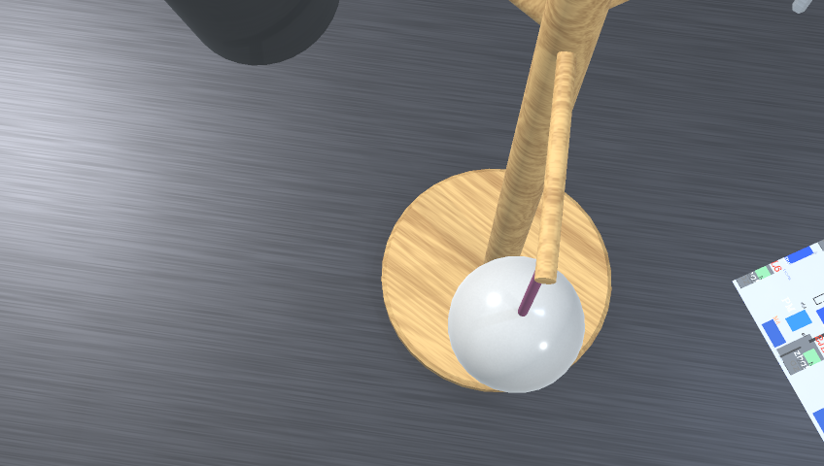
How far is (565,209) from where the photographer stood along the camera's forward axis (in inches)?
25.28

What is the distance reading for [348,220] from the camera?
2.148ft

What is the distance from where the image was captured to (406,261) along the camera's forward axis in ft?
2.07

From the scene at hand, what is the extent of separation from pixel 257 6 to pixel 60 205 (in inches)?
13.38

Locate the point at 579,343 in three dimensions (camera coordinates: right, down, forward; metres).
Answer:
(0.068, 0.045, 0.392)

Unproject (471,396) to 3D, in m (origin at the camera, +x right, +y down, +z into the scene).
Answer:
(0.038, 0.104, 0.618)

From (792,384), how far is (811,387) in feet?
0.04

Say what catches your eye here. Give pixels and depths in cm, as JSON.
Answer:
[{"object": "ball", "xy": [509, 335], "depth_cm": 37.8}]

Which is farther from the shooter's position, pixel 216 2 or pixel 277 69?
pixel 277 69

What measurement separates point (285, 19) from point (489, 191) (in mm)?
274

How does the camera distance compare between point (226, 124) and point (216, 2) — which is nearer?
point (216, 2)

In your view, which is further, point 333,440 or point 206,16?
point 333,440

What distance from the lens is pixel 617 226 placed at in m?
0.65

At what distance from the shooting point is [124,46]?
696mm

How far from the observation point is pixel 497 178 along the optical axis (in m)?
0.65

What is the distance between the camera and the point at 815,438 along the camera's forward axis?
609 mm

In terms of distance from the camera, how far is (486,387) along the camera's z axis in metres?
0.61

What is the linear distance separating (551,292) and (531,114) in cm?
7.1
